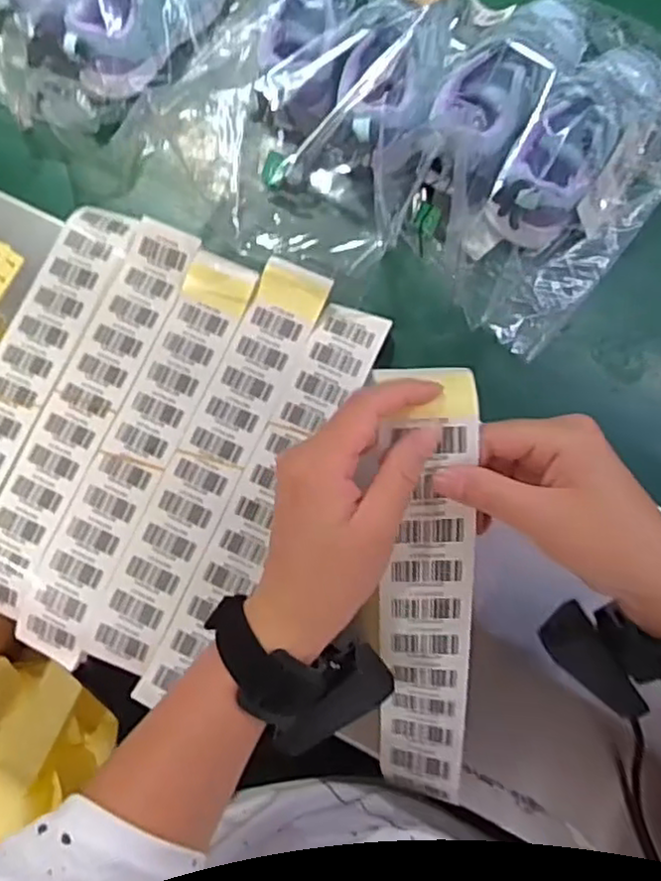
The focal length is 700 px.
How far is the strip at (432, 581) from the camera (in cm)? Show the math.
Edge pixels: (426, 367), (432, 793)
Actual size ≈ 24.5 cm
Size in the image = √((432 - 426)² + (793 - 367)²) = 426 px
Distance from the camera = focal length × actual size / size in the image = 700 × 24.5 / 426 = 40.3 cm
